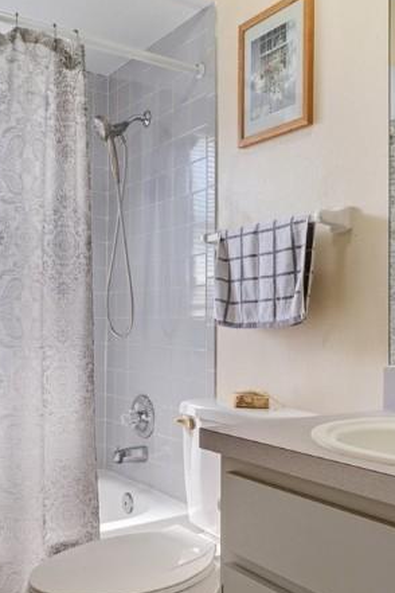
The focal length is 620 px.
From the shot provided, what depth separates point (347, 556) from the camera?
2.83 ft

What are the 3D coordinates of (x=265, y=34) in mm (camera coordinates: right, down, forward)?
(224, -861, 2135)

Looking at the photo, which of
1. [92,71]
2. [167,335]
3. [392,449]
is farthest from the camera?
[92,71]

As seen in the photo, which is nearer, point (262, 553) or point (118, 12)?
point (262, 553)

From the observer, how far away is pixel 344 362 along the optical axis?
178 cm

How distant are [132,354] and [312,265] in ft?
4.15

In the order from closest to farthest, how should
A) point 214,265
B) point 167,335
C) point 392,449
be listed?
point 392,449 → point 214,265 → point 167,335

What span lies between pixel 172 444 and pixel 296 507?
5.27ft

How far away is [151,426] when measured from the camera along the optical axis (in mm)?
2665

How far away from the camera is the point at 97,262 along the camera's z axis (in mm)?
3137

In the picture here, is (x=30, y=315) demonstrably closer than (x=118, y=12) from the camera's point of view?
Yes

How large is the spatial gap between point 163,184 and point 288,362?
1084mm

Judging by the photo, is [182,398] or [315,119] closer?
[315,119]

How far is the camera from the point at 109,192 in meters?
3.14

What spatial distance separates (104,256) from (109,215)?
0.66 ft

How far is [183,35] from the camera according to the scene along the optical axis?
8.57 ft

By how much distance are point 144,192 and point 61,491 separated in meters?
1.43

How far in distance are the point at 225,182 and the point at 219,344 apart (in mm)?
602

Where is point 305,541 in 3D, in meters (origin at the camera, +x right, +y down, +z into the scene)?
(0.17, 0.38, 0.93)

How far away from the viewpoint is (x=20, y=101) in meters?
1.94

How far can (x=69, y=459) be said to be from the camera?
1.93m

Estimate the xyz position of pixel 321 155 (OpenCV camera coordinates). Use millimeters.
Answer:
(373, -419, 1903)

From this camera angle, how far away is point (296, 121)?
1.98m
